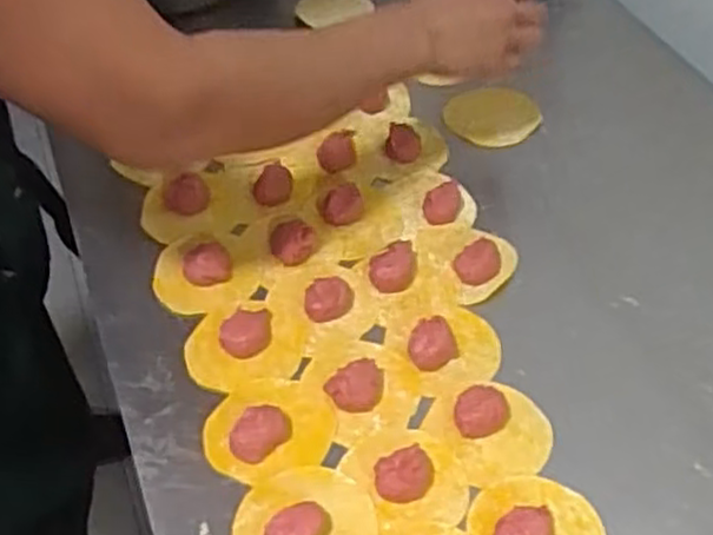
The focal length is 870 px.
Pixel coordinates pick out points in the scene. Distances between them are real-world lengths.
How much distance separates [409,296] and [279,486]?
7.28 inches

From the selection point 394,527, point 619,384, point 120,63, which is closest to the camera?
point 120,63

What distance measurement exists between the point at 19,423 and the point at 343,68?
39.6cm

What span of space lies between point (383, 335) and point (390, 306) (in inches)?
1.09

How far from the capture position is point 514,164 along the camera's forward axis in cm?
77.0

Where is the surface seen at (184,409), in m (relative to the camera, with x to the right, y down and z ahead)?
(-0.119, 0.099, 0.591)

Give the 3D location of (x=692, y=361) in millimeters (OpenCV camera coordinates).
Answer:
(236, 67, 618)

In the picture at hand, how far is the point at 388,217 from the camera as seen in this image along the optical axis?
2.340ft

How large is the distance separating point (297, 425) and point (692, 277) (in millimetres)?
321

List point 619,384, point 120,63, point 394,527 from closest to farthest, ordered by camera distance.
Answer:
1. point 120,63
2. point 394,527
3. point 619,384

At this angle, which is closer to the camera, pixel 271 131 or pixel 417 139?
pixel 271 131

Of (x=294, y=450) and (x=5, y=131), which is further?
(x=5, y=131)

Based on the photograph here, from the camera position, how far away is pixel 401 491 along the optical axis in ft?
1.77

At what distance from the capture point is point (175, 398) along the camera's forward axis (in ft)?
1.96

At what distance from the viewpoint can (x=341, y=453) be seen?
56.8cm

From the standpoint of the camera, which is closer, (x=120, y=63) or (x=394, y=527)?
(x=120, y=63)

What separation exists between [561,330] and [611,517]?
143mm

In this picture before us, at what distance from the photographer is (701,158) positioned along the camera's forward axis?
767mm

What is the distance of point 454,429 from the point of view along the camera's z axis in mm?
573

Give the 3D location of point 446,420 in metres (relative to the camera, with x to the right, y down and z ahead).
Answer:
(0.059, 0.103, 0.578)

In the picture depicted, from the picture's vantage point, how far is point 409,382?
0.61 metres

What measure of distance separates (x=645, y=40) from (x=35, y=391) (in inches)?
25.20

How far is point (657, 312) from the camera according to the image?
0.65 meters
